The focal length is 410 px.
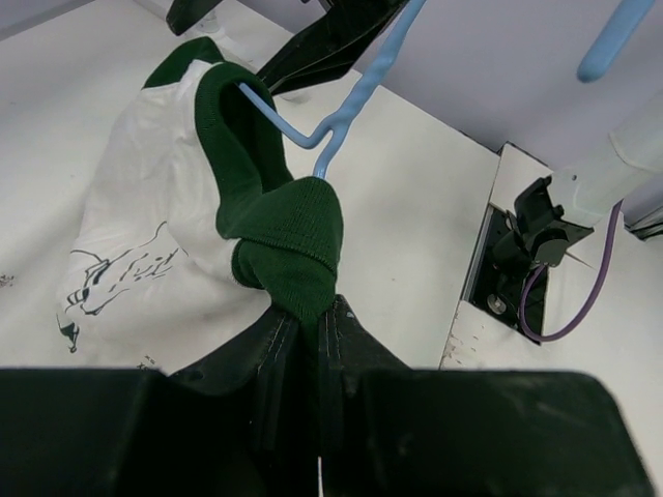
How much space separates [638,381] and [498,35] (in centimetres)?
56.7

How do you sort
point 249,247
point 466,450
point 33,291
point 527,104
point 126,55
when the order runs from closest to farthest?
point 466,450 < point 249,247 < point 33,291 < point 126,55 < point 527,104

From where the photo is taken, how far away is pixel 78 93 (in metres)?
0.525

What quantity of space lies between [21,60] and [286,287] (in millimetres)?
619

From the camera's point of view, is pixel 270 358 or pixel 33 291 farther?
pixel 33 291

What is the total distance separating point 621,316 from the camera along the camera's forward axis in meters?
0.628

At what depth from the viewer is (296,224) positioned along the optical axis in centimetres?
12.4

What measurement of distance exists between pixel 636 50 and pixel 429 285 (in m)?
0.471

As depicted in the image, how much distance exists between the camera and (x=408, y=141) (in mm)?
687

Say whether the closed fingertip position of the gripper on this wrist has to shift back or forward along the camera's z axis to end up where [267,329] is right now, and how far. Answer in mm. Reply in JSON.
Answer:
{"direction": "back", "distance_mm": 47}

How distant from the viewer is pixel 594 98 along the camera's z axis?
66.0cm

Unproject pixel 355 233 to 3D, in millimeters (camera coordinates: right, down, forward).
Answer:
(38, -29, 547)

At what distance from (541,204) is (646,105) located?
14.1 centimetres

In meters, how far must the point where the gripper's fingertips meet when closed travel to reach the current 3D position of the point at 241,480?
0.087

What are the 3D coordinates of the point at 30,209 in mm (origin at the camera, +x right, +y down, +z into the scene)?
(-316, -48, 426)

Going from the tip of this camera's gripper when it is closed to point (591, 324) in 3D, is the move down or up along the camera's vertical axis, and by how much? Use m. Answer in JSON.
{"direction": "down", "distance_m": 0.087}

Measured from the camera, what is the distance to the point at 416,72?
2.457 ft

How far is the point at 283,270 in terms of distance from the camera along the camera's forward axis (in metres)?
0.122

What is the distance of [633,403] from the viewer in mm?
546

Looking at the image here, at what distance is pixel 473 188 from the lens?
67.6 centimetres

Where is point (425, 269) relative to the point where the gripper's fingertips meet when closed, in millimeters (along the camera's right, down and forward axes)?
(139, 3, 403)

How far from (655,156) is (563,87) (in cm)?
35.6

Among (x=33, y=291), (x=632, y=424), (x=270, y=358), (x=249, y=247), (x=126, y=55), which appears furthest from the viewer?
(x=126, y=55)

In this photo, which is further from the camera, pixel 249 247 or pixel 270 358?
pixel 249 247

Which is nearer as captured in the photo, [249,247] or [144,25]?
[249,247]

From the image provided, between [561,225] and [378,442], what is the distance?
517 millimetres

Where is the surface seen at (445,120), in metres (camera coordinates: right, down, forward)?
(0.233, -0.264, 0.792)
